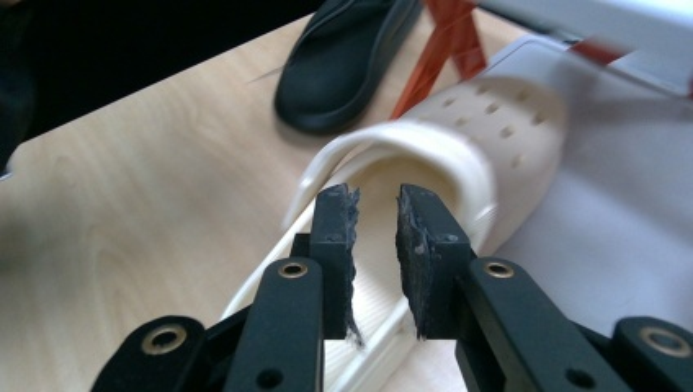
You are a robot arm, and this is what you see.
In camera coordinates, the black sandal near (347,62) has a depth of 13.1 in.
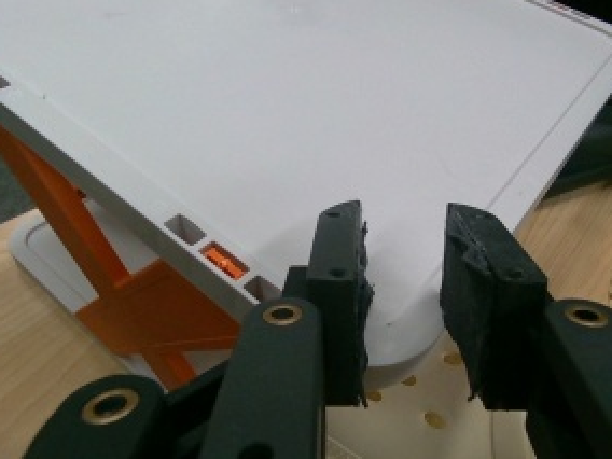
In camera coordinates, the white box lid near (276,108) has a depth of 6.1 in.
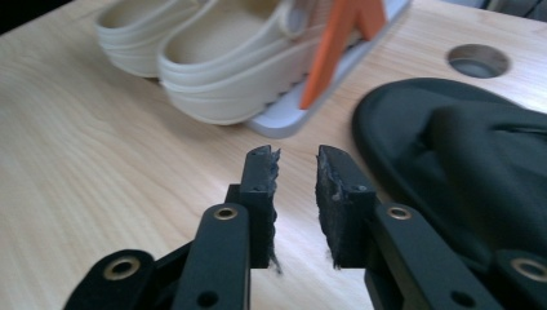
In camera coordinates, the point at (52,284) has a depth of 7.1 in.
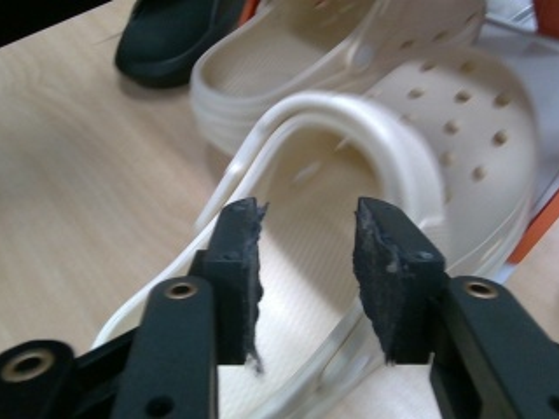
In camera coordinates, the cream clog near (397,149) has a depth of 5.9 in.
